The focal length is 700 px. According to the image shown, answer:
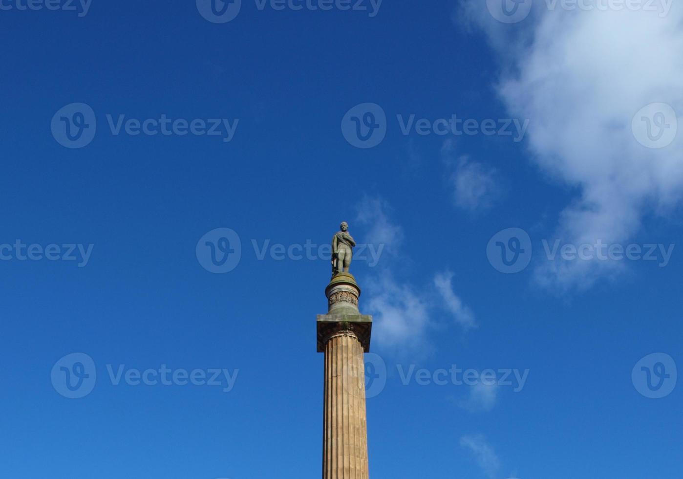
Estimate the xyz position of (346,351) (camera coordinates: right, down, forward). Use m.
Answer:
(0.14, 3.28, 20.61)

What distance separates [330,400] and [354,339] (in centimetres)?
200

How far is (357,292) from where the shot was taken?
22172 mm

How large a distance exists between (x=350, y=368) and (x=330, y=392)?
2.97 ft

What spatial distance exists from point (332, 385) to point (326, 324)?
1886 mm

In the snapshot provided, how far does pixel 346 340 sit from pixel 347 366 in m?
0.85

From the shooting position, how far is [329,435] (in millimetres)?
19281

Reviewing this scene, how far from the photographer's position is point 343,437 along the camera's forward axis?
750 inches

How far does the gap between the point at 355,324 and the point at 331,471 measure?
14.3 ft

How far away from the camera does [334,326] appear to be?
2100 cm

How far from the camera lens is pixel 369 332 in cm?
2114

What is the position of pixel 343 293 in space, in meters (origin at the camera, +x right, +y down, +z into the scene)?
(0.07, 1.68, 21.80)

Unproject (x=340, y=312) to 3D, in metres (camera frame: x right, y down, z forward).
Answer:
(-0.02, 2.19, 21.20)

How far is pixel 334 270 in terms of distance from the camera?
23.0 meters

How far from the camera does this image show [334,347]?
20.8 meters

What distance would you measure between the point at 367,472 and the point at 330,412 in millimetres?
1941

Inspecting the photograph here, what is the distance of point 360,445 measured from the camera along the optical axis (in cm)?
1911

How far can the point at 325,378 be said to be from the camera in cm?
2052
